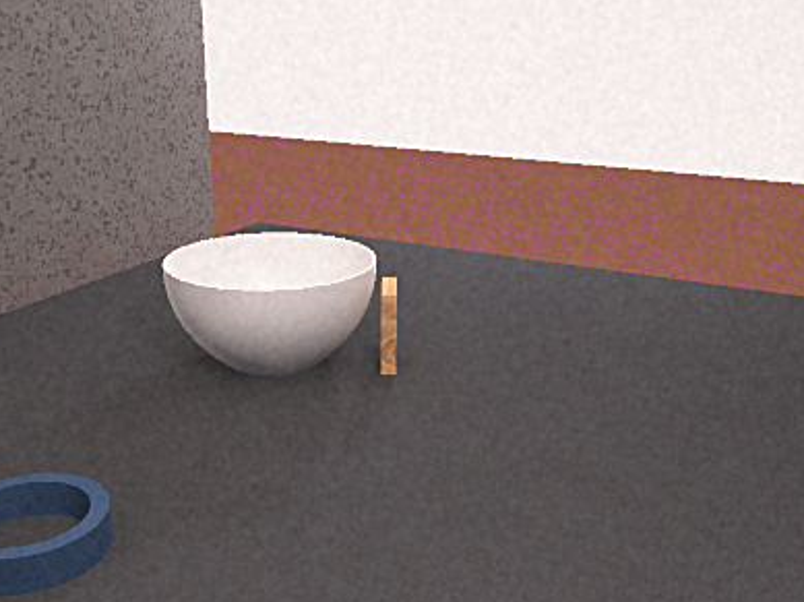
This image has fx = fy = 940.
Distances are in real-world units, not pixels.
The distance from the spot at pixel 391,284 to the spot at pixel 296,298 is 11 cm.
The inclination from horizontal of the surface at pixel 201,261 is 83 degrees.
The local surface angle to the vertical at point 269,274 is 20 degrees.
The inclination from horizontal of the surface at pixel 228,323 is 75 degrees.
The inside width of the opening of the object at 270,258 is 18 cm.
